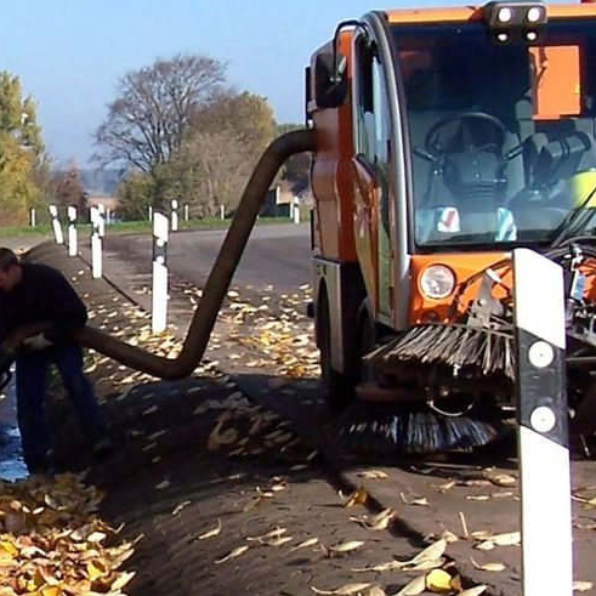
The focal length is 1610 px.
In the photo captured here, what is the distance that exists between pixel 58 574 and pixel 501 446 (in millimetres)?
2914

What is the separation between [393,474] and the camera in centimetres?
938

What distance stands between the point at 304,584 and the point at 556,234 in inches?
122

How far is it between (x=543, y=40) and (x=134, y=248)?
34.4 meters

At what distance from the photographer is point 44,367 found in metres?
12.6

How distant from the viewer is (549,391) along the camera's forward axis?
17.0ft

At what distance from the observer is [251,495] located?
372 inches

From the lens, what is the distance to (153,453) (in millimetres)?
12074

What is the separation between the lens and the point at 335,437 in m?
10.1

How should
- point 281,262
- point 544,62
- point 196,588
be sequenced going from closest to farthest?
point 196,588 → point 544,62 → point 281,262

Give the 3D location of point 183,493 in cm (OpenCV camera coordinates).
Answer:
(-74, 126, 1035)

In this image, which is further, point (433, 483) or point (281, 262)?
point (281, 262)

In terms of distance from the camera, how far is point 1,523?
10.8m

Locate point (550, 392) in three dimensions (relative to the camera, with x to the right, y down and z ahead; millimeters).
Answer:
(811, 304, 5177)

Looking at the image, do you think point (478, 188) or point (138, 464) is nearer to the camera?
point (478, 188)

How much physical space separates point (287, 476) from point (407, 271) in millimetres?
1613

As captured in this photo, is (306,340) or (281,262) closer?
(306,340)

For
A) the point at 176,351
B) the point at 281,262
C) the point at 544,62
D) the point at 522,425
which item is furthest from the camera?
the point at 281,262

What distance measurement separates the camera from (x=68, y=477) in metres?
12.4

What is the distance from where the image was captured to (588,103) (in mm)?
9710

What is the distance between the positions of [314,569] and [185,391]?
7120mm

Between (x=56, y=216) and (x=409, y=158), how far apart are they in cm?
3924

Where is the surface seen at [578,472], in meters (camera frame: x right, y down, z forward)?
(1.62, 1.01, 9.33)
